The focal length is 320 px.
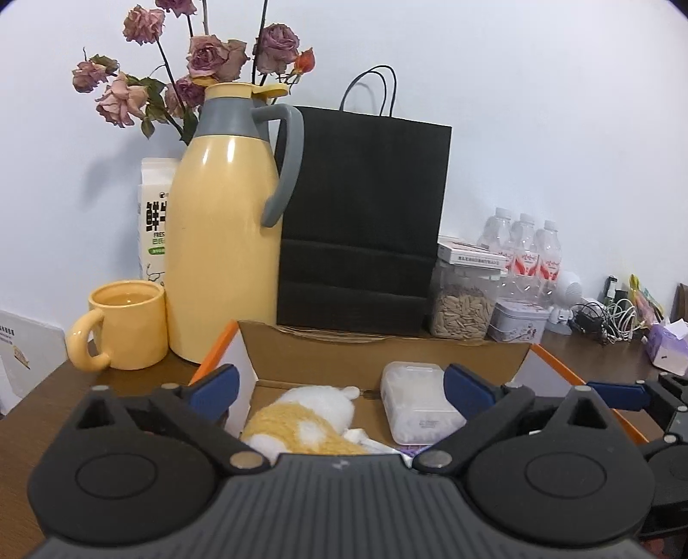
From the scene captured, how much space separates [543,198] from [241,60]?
61.0 centimetres

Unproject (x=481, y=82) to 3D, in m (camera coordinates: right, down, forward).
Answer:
(0.274, -0.401, 0.493)

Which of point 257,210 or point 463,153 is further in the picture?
point 463,153

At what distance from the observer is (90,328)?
0.792 ft

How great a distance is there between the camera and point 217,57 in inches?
11.17

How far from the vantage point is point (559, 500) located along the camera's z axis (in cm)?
3.9

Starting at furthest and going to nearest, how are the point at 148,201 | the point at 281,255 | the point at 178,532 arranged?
the point at 281,255, the point at 148,201, the point at 178,532

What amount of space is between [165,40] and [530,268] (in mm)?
858

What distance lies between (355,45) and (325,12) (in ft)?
0.32

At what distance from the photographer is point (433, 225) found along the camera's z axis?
449 mm

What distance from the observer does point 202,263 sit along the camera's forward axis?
0.998 feet

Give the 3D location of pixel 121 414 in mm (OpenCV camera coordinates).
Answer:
(-60, 34, 67)

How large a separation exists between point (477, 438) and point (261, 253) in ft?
0.97

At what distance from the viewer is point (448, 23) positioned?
45.2 cm

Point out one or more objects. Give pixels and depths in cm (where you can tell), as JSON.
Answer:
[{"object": "translucent plastic case", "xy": [419, 404], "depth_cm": 25.1}, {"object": "yellow thermos jug", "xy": [224, 224], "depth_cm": 29.8}, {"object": "small tin", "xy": [518, 323], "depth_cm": 48.1}, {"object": "black paper bag", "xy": [361, 224], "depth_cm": 45.5}, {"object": "yellow mug", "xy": [125, 323], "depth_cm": 27.5}, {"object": "tissue pack", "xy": [667, 348]}]

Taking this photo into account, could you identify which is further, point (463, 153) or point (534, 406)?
point (463, 153)

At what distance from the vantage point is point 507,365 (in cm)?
32.4

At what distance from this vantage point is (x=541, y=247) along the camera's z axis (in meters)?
0.56
